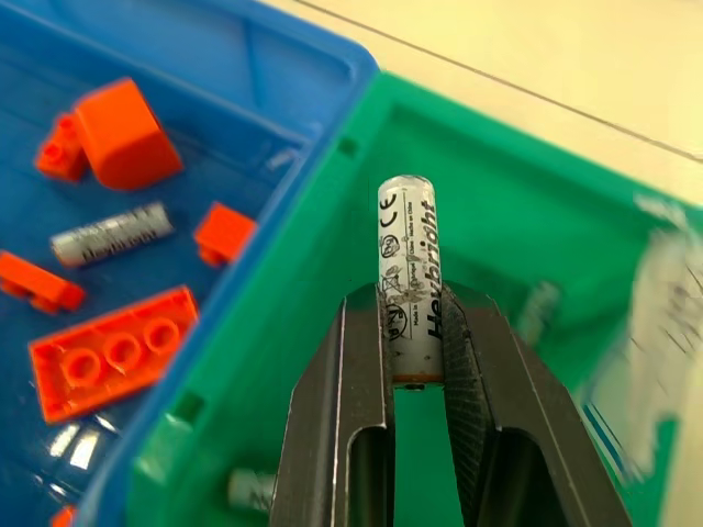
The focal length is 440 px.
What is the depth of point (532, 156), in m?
0.136
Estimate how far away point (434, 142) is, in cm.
14.5
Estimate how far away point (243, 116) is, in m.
0.209
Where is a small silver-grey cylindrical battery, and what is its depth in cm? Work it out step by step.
Location: (81, 246)
Edges: (56, 254), (167, 217)
Size in pixels = √((167 - 56)² + (254 - 217)²) = 117 px
Physical size ≈ 4.6 cm
Depth = focal length × physical size / size in pixels = 440 × 4.6 / 117 = 17.3 cm
